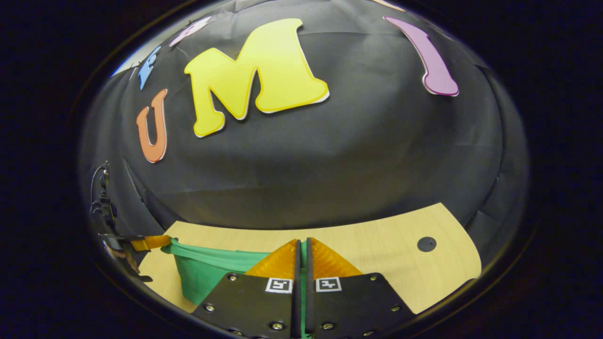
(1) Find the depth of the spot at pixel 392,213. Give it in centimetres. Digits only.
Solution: 35.6
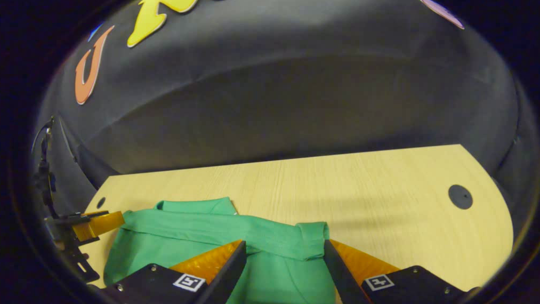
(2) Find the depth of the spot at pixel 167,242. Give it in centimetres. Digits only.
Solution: 17.3
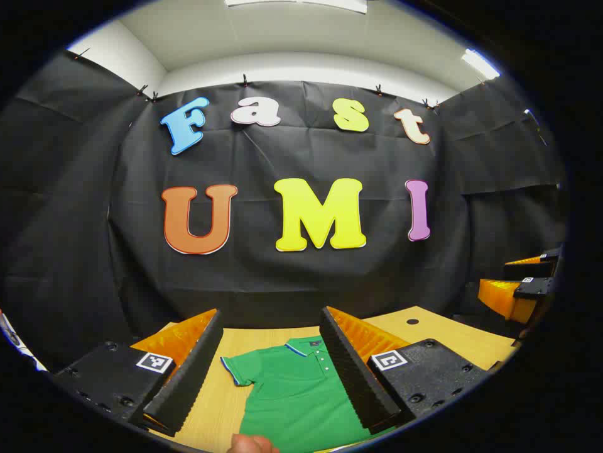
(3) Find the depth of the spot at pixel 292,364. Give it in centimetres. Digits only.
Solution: 42.0
